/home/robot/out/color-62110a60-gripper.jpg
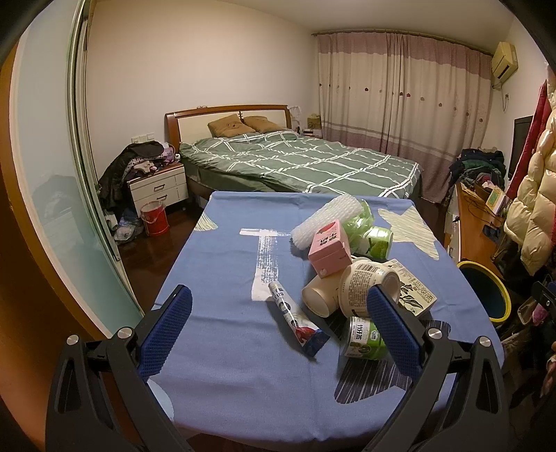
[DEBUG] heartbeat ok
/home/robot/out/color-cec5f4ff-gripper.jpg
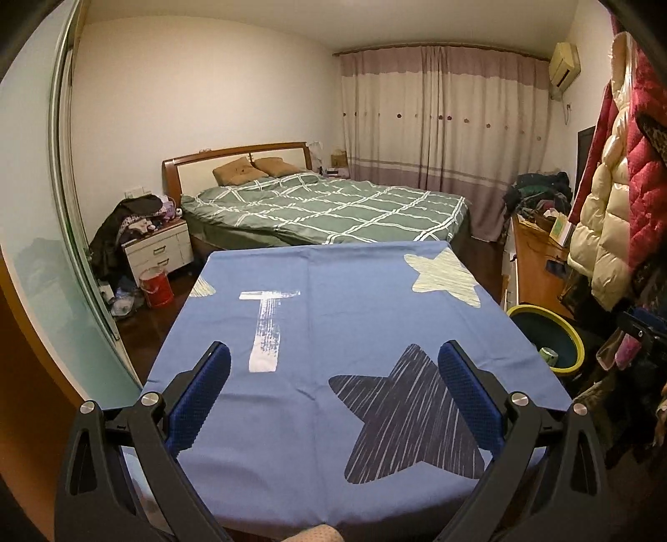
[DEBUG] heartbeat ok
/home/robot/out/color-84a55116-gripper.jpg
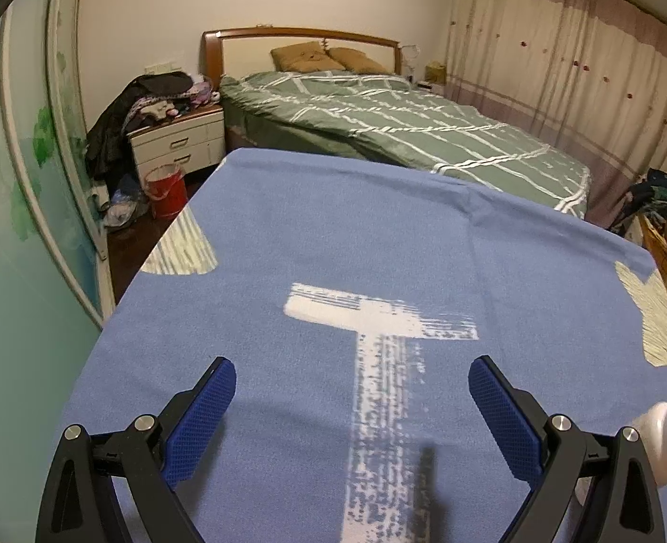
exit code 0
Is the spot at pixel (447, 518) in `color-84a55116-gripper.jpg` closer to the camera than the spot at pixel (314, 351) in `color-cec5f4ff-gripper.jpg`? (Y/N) Y
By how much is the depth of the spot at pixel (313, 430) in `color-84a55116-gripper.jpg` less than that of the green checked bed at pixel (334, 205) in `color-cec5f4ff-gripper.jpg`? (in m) 1.670 m
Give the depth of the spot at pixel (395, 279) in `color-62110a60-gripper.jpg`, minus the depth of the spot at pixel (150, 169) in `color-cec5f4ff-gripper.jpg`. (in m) -1.494 m
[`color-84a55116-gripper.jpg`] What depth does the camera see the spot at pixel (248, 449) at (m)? Around 0.110 m
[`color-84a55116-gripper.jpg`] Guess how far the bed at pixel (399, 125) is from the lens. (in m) Around 1.110 m
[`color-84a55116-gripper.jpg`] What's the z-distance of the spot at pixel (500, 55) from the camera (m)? Around 2.001 m
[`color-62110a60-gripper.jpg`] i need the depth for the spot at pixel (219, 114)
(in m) Around 2.266 m
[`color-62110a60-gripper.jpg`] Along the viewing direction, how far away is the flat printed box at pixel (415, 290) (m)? Around 0.281 m
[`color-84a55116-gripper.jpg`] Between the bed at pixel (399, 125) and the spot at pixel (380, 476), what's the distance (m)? Around 1.257 m
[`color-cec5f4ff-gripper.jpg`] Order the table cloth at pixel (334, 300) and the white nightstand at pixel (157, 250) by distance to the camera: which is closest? The table cloth
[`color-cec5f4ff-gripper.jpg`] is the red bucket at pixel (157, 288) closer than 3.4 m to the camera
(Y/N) Y
